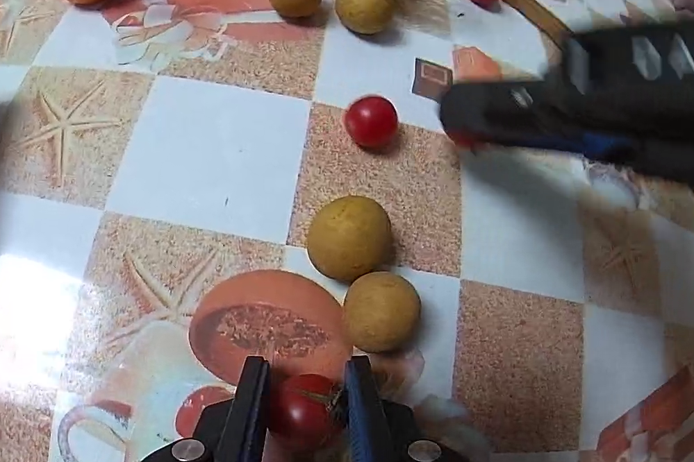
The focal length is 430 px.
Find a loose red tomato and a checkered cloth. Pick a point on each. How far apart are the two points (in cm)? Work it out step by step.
Loose red tomato: pixel (372, 122), depth ≈ 14.9 cm
Checkered cloth: pixel (228, 153), depth ≈ 15.3 cm
Gap in the image plane ≈ 5.4 cm
Depth gap = 15.3 − 14.9 = 0.4 cm
Straight-line distance = √(gap in the image plane² + depth gap²) = √(5.4² + 0.4²) = 5.4 cm
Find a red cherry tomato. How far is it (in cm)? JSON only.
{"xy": [302, 411], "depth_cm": 10.7}
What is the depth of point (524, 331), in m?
0.151
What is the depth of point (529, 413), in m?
0.141
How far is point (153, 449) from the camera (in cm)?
11.9
